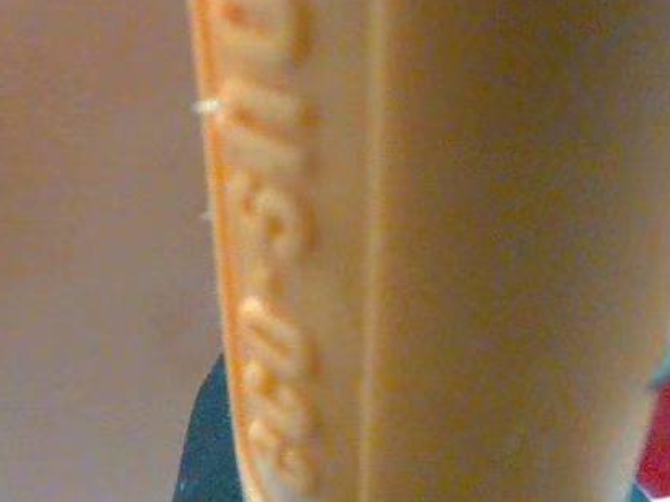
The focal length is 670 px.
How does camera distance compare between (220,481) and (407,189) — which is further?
(220,481)

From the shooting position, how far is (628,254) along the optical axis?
0.171ft

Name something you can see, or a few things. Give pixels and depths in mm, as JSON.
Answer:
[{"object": "orange broom handle", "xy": [436, 200], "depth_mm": 49}]

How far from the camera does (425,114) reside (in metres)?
0.047

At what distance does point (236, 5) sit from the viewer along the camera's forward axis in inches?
2.01

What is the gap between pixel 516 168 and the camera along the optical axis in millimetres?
47

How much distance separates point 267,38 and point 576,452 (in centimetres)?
4.5

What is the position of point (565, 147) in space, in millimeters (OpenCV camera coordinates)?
(16, -7, 47)

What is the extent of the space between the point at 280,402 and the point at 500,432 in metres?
0.020

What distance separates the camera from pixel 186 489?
0.245 feet

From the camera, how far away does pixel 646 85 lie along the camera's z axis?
0.045m

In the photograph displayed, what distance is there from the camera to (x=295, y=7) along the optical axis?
48 mm

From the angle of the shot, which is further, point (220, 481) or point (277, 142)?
point (220, 481)

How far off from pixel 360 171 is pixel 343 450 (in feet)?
0.089

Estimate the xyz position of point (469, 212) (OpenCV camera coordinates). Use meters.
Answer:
(0.010, -0.003, 0.049)

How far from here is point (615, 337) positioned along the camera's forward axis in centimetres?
5.6
